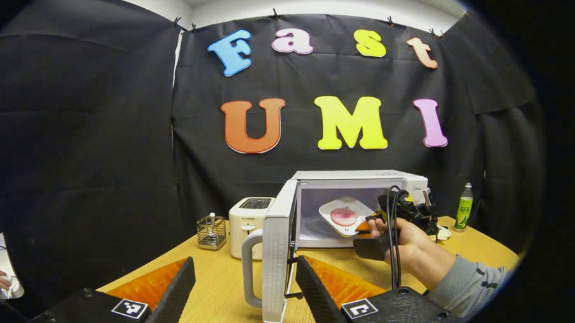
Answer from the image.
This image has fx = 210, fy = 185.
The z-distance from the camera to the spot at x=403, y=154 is 857 millimetres.
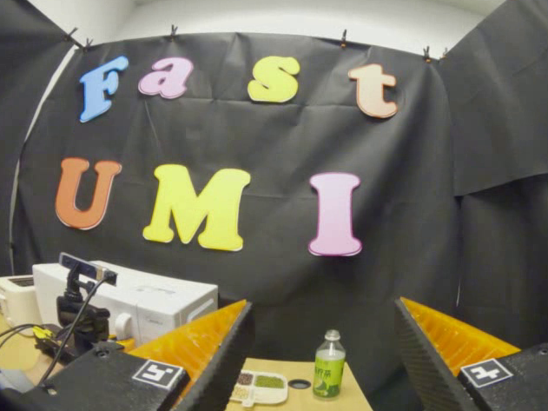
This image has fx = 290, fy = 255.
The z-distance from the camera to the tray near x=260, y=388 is 524 millimetres.
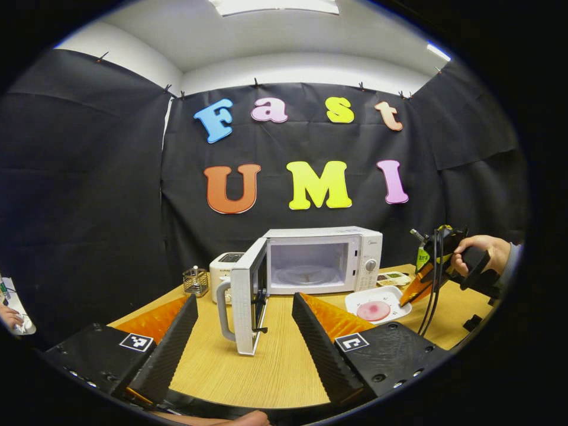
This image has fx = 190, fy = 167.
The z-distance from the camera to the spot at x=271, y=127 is 994 millimetres.
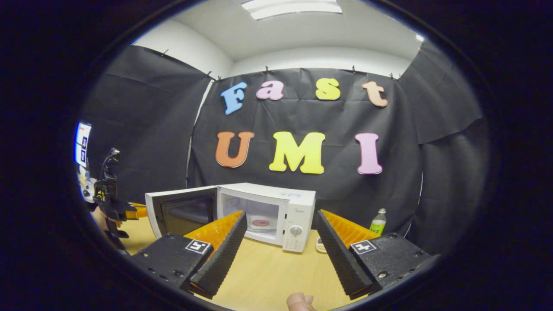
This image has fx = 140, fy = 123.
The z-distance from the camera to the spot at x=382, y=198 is 629 millimetres.
